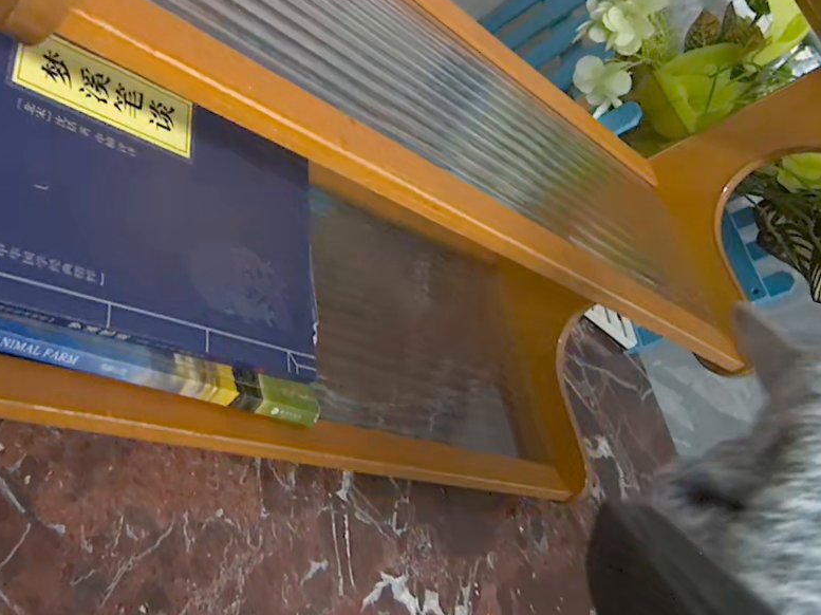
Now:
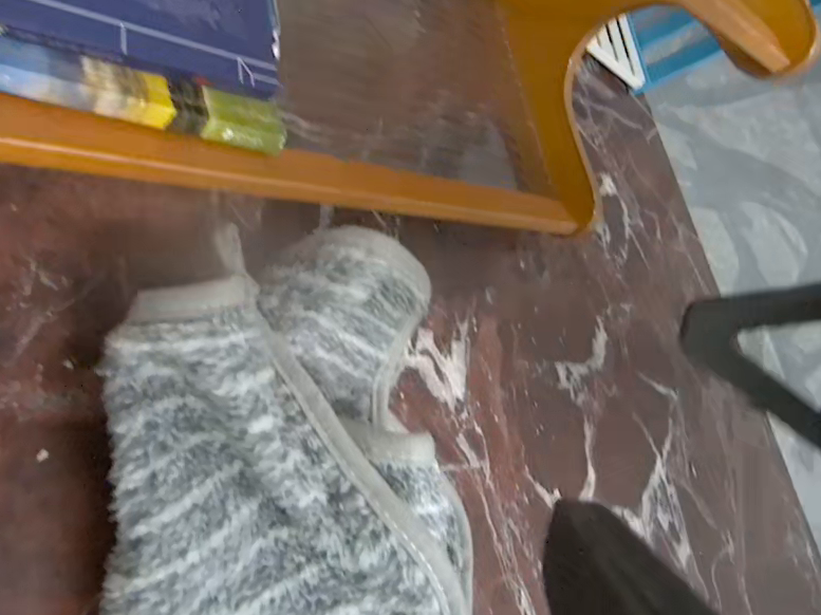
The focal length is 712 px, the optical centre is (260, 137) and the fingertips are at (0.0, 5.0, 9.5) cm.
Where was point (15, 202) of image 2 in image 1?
[111, 463]
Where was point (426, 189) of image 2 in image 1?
[433, 458]
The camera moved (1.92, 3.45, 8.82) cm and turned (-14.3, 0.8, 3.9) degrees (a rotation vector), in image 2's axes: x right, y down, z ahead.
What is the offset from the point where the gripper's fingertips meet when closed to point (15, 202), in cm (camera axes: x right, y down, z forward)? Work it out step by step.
Same point in image 1: (111, 463)
Lens distortion: small
Corrected for the turn = (111, 463) rotated by (14.3, -0.8, -3.9) degrees = (128, 276)
Parallax in x = 128 - 15 = 113 px
Pixels from centre = 128 - 260 = -132 px
Depth = (focal length * move right - pixels from centre * move ahead) / parallax = (712 * 1.92 - (-132) * 8.82) / 113 = (1367.04 - (-1164.24)) / 113 = 2531.28 / 113 = 22.4 cm
Right of the camera = (x - centre x) * depth / focal length = (15 - 260) * 22.4 / 712 = -7.7 cm
Down from the camera = (y - centre y) * depth / focal length = (202 - 137) * 22.4 / 712 = 2.0 cm
Offset = (right, down, depth) - fingertips = (-7.7, 2.0, 22.4) - (0.0, 5.0, 9.5) = (-7.7, -3.0, 12.9) cm
Between the fingers? no
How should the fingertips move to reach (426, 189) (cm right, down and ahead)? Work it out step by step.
Same point in image 1: (433, 458)
Lens distortion: small, but non-square pixels can throw off triangulation
Estimated depth: about 34.9 cm
Right of the camera: about 8.1 cm
Down from the camera: about 2.4 cm
Offset = (right, down, depth) - fingertips = (8.1, 2.4, 34.9) - (0.0, 5.0, 9.5) = (8.1, -2.6, 25.4) cm
Between the fingers? no
